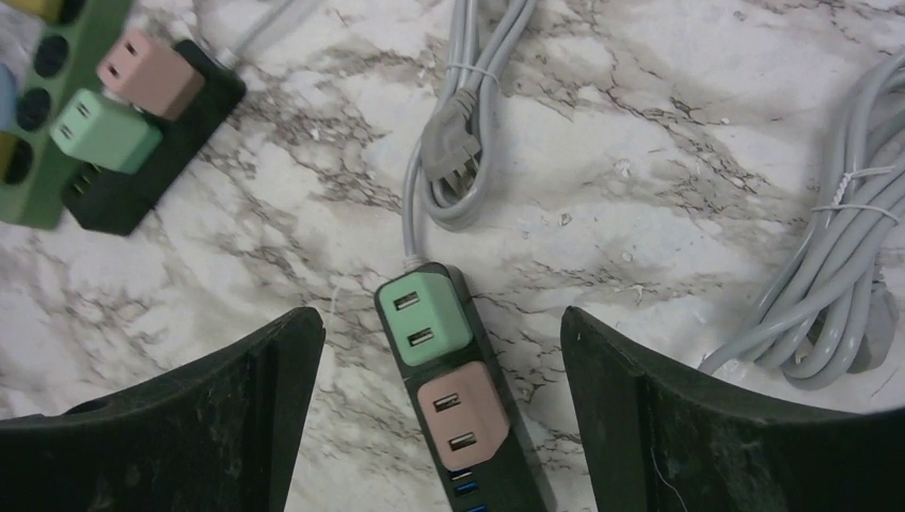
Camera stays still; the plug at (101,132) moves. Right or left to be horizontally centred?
Right.
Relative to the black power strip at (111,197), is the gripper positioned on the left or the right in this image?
Right.
